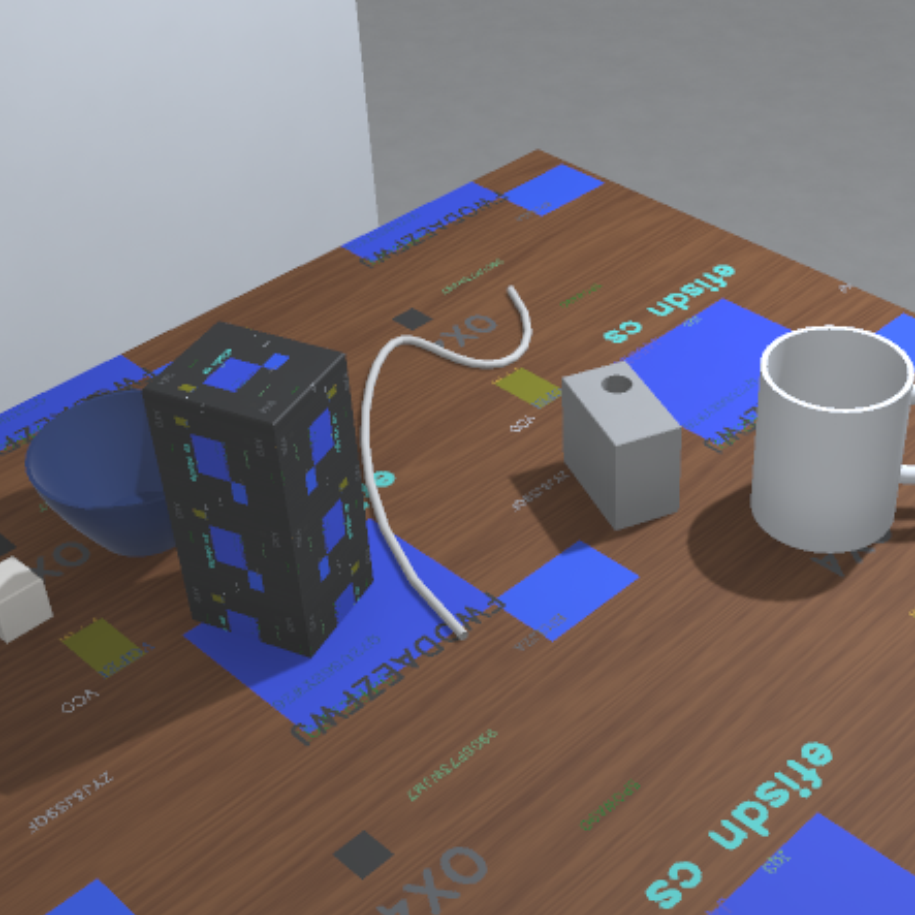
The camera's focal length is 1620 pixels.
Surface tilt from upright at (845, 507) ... 0 degrees
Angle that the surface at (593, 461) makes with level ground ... 90 degrees
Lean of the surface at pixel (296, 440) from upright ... 0 degrees
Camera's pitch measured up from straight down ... 52 degrees
